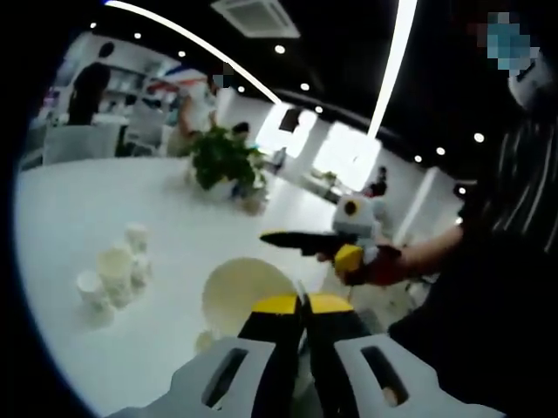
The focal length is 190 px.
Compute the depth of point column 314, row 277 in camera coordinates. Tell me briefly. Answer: Around 0.58 meters.
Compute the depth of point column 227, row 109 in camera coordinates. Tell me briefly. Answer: Around 5.24 meters.
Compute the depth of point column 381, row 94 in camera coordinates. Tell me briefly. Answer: Around 2.36 meters.
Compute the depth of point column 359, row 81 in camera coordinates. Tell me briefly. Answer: Around 2.73 meters.
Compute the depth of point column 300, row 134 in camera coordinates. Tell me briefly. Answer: Around 5.06 meters.
